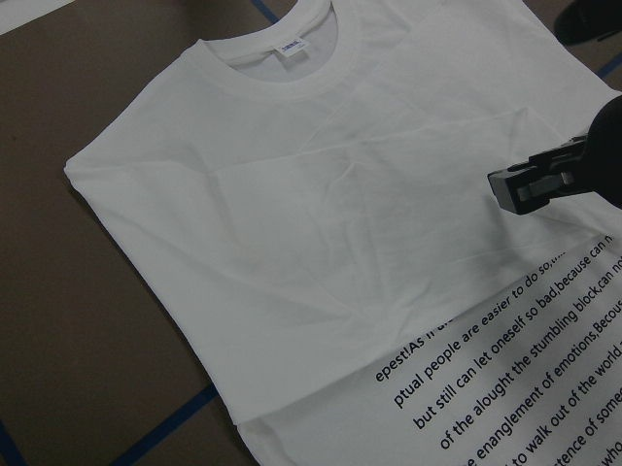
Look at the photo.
more distant of point (x=406, y=53) / point (x=461, y=294): point (x=406, y=53)
point (x=72, y=126) z distance from camera: 41.0 cm
depth of point (x=509, y=408): 35.1 cm
range to point (x=515, y=289): 38.7 cm
point (x=71, y=216) to point (x=515, y=289) dist: 38.1 cm
point (x=406, y=53) ↔ point (x=509, y=408) distance: 35.4 cm
point (x=190, y=281) distance from viewpoint: 36.5 cm
camera-to-point (x=71, y=216) distance: 37.9 cm
